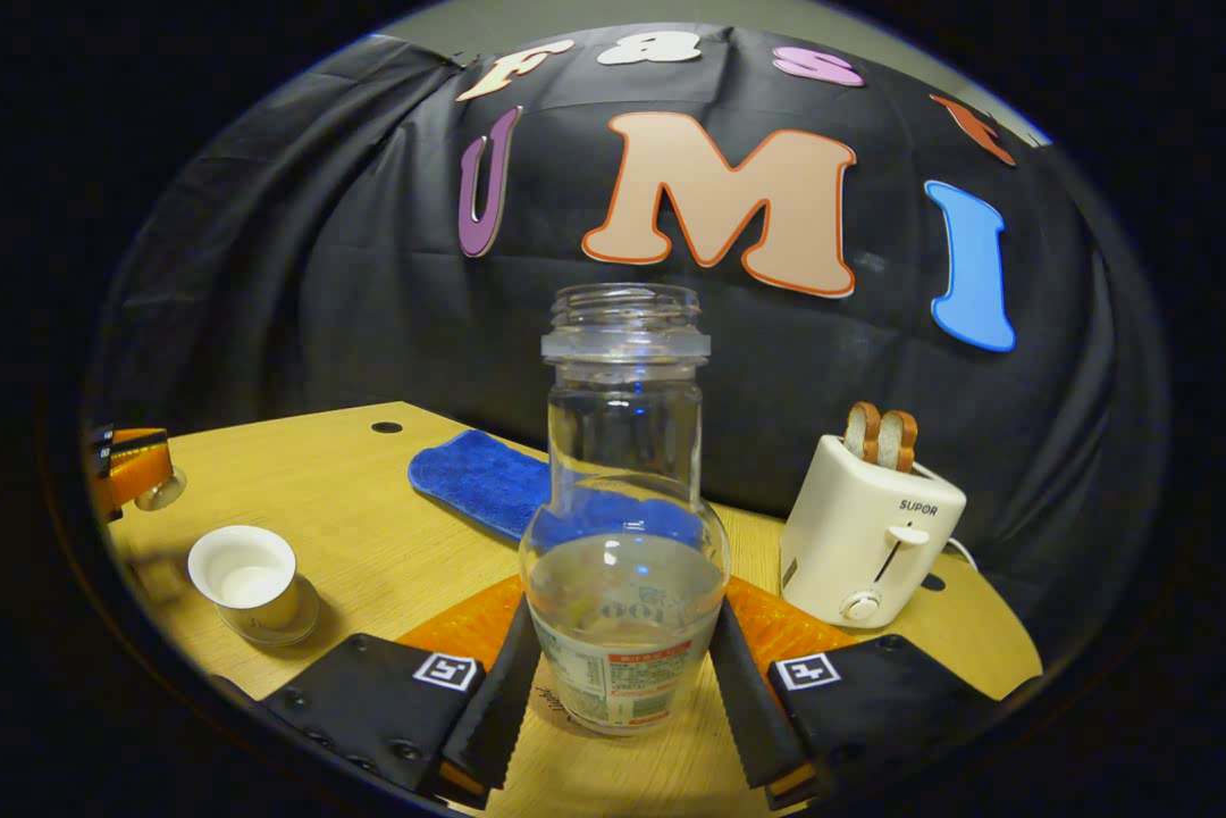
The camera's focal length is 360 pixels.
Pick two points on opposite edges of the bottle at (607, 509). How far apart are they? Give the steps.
True span ≈ 4.8 cm
Opposite edges: (534, 516), (701, 501)
Span in the image = √((701 − 534)² + (516 − 501)²) = 168 px
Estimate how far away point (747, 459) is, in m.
0.475
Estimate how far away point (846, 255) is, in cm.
35.5
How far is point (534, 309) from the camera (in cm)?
52.7
